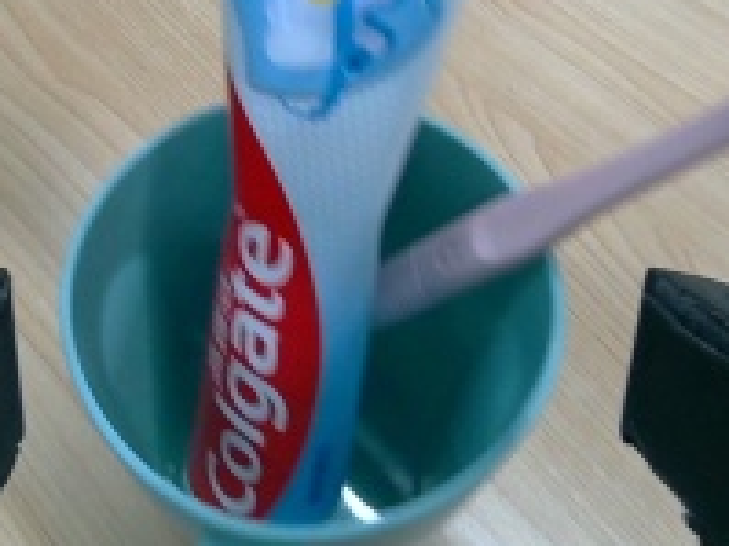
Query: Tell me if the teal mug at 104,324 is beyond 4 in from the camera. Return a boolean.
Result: true
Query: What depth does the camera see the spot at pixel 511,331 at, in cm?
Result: Looks like 16.0 cm.
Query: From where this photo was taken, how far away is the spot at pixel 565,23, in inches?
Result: About 12.6 in.
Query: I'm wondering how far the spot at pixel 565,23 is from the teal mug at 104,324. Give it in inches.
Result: 9.3 in or so.
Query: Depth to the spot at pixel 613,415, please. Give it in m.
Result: Around 0.239 m.
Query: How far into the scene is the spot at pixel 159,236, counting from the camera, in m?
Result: Maybe 0.167 m.
